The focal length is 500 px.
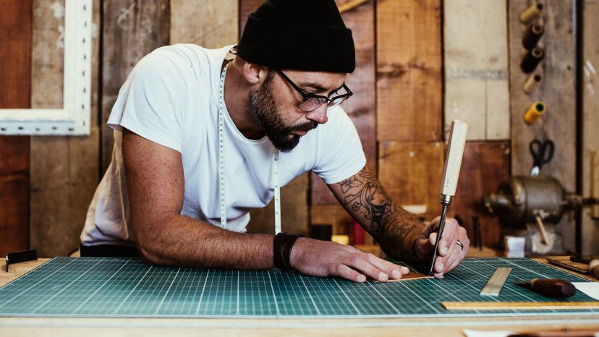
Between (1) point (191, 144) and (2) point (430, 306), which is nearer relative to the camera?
(2) point (430, 306)

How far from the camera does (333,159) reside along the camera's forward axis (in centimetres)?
216

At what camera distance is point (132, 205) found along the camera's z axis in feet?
5.48

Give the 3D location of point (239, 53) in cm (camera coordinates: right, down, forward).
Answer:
(-22, -42, 181)

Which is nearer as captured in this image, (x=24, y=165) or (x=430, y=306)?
(x=430, y=306)

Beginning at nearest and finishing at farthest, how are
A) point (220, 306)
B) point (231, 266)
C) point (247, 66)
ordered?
point (220, 306) → point (231, 266) → point (247, 66)

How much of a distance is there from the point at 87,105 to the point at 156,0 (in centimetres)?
75

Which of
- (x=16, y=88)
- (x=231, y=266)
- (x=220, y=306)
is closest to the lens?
(x=220, y=306)

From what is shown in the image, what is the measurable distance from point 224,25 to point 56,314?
228 centimetres

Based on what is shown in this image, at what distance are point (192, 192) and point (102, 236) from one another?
487 mm

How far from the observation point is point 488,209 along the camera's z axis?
3105 millimetres

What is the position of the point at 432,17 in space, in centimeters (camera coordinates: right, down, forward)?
(83, -95, 316)

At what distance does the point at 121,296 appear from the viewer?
1.22m

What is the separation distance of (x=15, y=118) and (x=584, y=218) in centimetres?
355

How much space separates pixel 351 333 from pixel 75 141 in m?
2.49

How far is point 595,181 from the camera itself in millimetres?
3201

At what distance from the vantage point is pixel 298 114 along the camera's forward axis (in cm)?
178

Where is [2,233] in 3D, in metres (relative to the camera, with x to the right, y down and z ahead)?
(-1.76, 0.38, 2.98)

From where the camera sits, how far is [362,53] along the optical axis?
3.12m

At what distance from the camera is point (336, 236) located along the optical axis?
3.10m

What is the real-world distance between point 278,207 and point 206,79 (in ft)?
1.80

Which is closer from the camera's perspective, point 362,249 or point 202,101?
point 202,101

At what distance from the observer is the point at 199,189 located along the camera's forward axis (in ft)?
6.35
